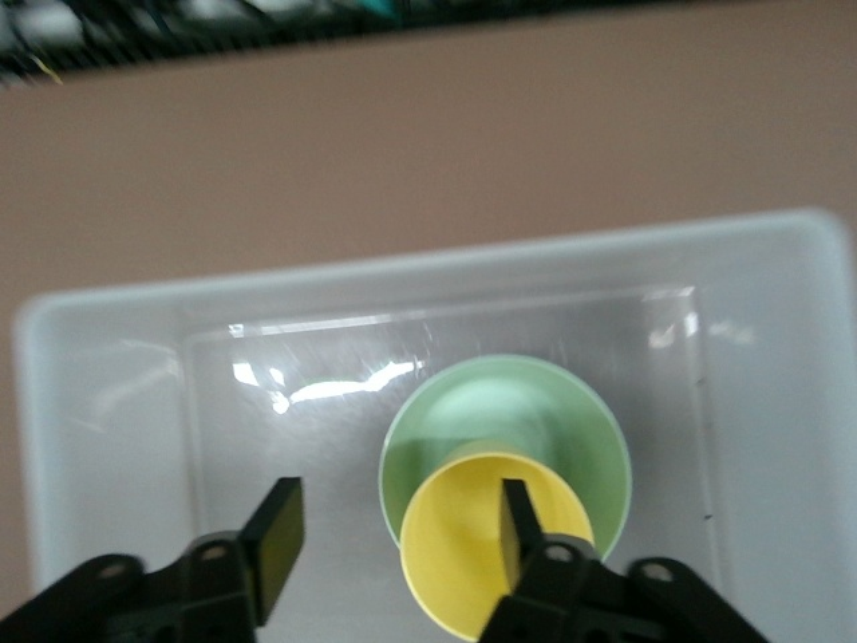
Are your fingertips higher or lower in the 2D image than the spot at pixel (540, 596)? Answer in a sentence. In the 2D image, the fingertips appear higher than the spot at pixel (540, 596).
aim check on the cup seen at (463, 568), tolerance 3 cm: No.
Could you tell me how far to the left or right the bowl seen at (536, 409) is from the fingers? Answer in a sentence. For the fingers to line up with the bowl seen at (536, 409), the hand should shift 6.8 cm to the right.
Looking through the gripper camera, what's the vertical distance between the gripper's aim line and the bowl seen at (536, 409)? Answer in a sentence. In the gripper frame, the vertical correction needed to align with the bowl seen at (536, 409) is 0.6 cm up.
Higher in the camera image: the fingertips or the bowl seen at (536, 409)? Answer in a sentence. The bowl seen at (536, 409) is higher in the camera image.
